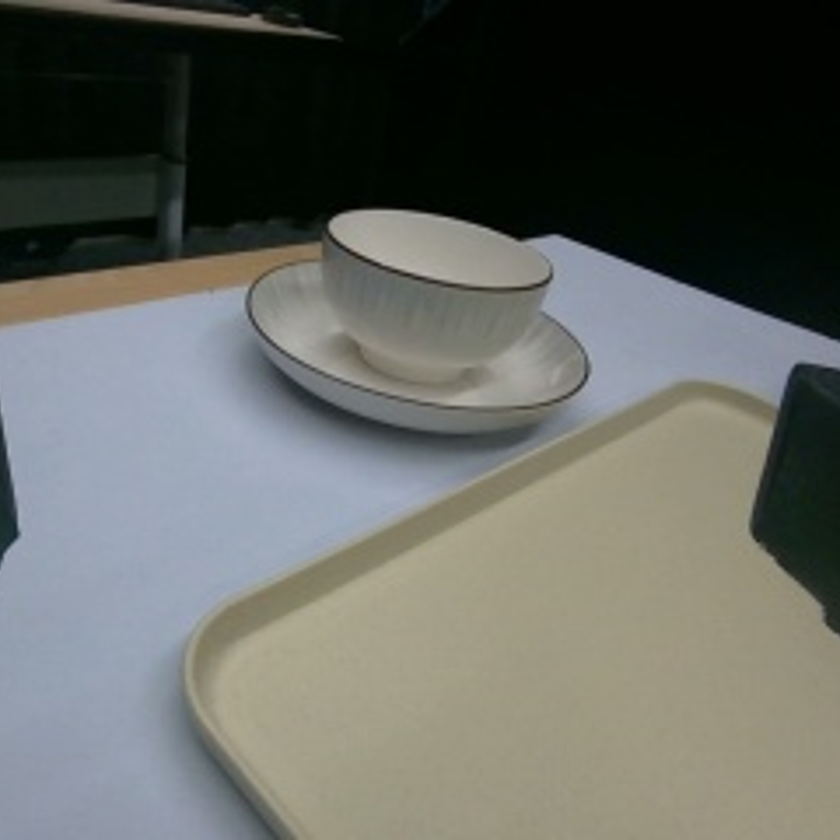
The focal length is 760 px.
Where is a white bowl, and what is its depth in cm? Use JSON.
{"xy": [449, 288], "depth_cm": 33.4}
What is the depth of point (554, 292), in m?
0.588
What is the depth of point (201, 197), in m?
2.488
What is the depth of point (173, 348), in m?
0.405
